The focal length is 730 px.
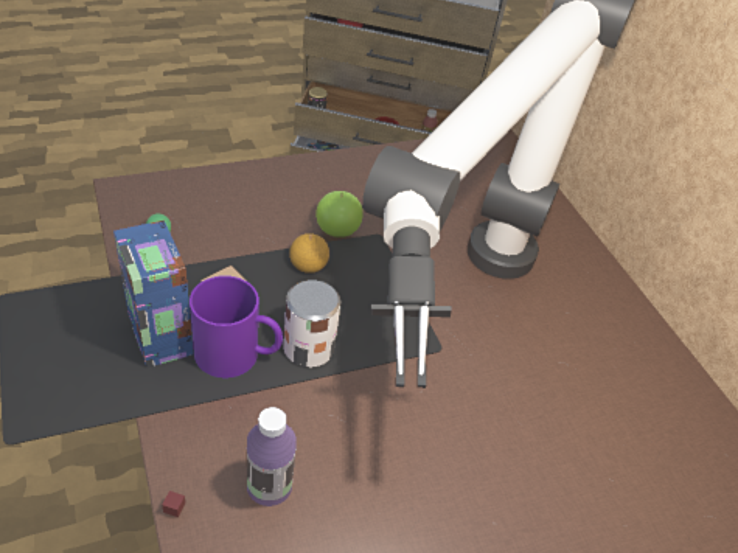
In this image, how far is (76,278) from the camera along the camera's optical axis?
7.240ft

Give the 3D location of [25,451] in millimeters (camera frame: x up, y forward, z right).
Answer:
(-439, 1783, -864)

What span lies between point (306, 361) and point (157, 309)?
220 mm

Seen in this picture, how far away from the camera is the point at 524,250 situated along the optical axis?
122.1 cm

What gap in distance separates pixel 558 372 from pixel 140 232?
631 millimetres

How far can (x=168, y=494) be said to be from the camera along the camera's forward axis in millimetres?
854

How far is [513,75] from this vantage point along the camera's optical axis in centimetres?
94.4

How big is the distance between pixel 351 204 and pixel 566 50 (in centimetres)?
40.3

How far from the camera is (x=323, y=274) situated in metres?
1.17

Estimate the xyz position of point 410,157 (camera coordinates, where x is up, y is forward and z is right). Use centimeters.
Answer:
(14.5, 90.3, 5.1)

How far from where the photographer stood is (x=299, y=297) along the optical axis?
98.0 cm

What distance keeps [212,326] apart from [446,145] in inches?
14.72

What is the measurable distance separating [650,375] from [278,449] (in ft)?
2.00

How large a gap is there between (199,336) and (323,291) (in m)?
0.18

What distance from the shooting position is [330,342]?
3.321ft

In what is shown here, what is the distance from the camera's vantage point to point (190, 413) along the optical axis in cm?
96.0

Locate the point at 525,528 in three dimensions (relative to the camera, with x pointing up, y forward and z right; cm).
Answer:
(-31.6, 90.5, 19.6)

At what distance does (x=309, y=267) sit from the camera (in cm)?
113.9
